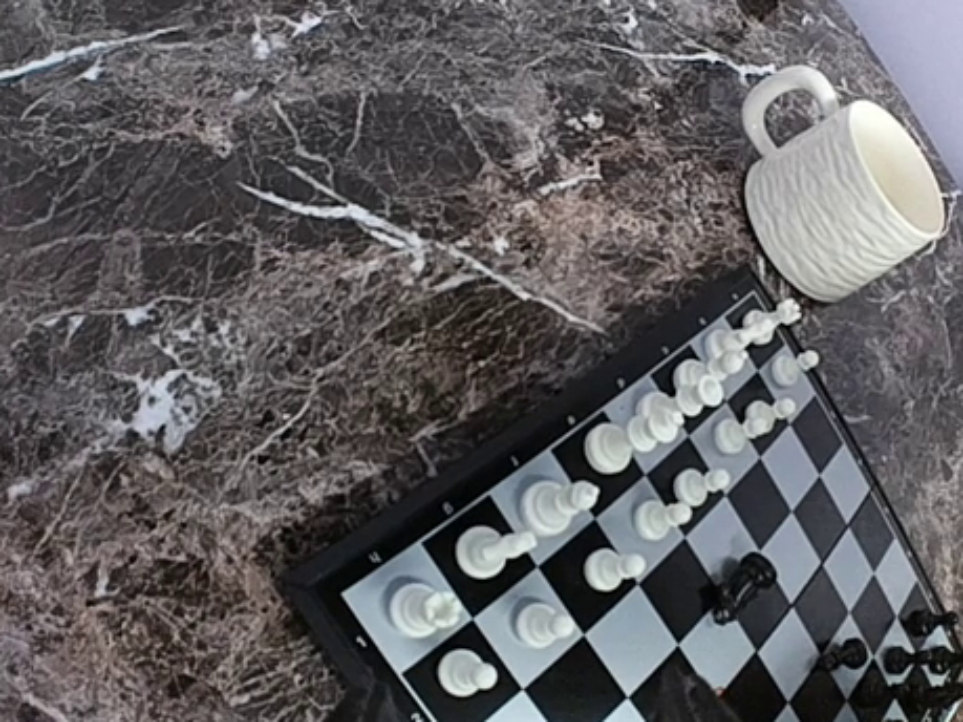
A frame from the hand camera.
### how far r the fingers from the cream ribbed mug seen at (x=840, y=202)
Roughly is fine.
Measured from the fingertips, the cream ribbed mug seen at (x=840, y=202) is 0.34 m away.

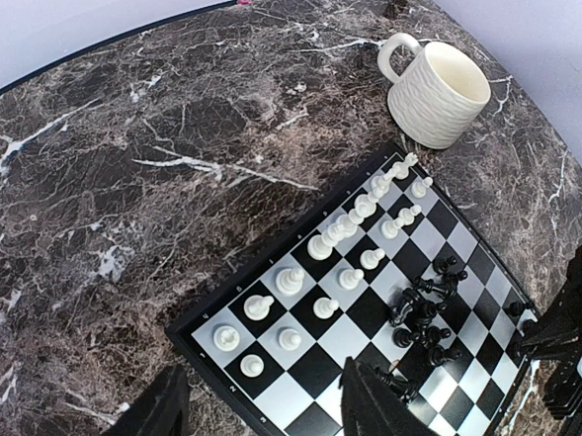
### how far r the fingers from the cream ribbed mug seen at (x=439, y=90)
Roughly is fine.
Measured from the fingertips, the cream ribbed mug seen at (x=439, y=90) is 0.31 m away.

